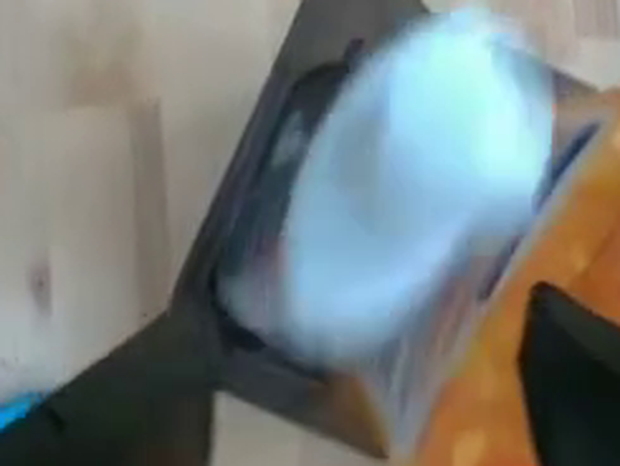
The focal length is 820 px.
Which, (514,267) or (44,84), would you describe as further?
(44,84)

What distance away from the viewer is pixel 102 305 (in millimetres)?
311

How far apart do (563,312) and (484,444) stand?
89 mm

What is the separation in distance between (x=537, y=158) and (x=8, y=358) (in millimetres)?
213

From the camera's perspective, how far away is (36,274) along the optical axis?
307 millimetres

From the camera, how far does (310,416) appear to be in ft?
0.804

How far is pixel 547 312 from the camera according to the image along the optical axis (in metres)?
0.098

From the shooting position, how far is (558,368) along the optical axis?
93 mm

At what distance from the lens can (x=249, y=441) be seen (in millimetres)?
317

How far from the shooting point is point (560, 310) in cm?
9.8

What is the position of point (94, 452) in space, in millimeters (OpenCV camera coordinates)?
(-17, 17, 66)

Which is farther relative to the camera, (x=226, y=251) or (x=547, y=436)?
(x=226, y=251)

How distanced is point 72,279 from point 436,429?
0.172m

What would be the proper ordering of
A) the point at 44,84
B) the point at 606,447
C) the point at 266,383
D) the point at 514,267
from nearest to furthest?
1. the point at 606,447
2. the point at 514,267
3. the point at 266,383
4. the point at 44,84

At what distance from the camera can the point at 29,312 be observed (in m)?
0.306

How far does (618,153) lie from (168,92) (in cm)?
19.6

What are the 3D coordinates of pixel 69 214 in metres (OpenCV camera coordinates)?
(-0.090, -0.007, 0.310)
